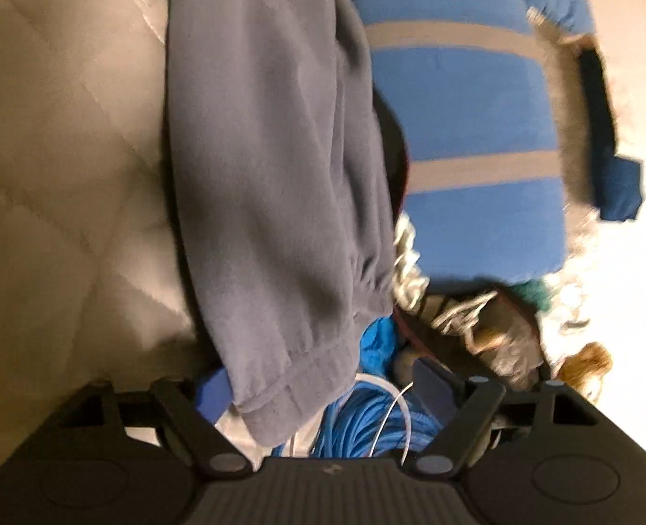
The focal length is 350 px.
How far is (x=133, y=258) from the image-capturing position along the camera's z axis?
110 millimetres

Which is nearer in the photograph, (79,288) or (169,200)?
(79,288)

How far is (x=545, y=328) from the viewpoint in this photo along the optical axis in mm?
474

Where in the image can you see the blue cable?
(370, 426)

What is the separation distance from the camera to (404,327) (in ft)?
1.430

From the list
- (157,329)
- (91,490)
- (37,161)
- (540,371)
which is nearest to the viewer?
(91,490)

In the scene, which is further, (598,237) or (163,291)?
(598,237)

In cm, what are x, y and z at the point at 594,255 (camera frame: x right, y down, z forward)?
(56.0, -2.2, 57.0)

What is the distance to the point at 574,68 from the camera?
49.2cm

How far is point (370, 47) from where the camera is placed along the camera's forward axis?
1.455 feet

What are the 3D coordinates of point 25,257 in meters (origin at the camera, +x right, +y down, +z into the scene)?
(-0.083, -0.003, 0.073)

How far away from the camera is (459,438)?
0.062m

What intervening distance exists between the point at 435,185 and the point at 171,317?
1.401ft

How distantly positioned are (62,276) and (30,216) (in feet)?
0.068

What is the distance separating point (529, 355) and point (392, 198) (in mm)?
304

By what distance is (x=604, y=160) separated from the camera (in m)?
0.479

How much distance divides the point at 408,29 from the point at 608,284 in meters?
0.651

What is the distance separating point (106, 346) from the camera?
0.313 feet
